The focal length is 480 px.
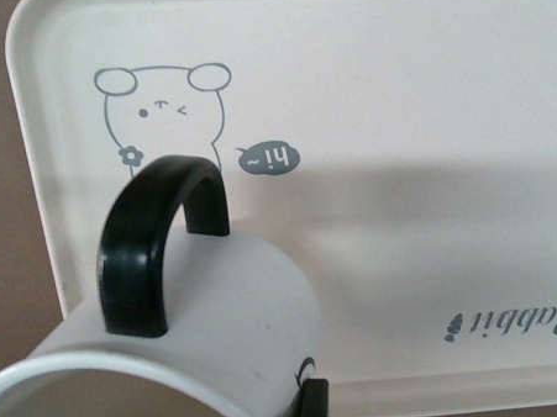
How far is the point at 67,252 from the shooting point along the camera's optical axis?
0.235 m

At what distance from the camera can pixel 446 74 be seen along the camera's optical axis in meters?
0.213

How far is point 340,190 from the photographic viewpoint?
0.745 feet

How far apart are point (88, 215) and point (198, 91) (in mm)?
78

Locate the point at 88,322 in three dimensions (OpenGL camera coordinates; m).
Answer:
(-0.050, -0.030, -0.131)

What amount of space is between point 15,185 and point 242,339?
155 mm

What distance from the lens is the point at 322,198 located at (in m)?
0.228

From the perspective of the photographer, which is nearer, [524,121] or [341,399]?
[524,121]

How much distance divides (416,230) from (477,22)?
98mm

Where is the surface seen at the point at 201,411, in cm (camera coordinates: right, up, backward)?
(-2.8, -7.4, -17.6)

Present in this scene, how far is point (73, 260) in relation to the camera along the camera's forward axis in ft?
0.777

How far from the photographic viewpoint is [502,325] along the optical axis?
243 mm

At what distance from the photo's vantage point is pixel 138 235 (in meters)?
0.117

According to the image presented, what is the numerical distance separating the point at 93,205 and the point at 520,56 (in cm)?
20.8

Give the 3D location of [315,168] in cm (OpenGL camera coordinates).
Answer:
(1.8, 1.9, -22.5)

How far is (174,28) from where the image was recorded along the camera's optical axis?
21.2cm

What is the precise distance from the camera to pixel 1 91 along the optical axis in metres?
0.224

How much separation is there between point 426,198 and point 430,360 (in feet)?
0.299

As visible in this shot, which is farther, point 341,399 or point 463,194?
point 341,399

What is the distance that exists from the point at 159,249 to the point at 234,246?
0.167 feet

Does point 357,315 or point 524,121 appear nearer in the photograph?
point 524,121
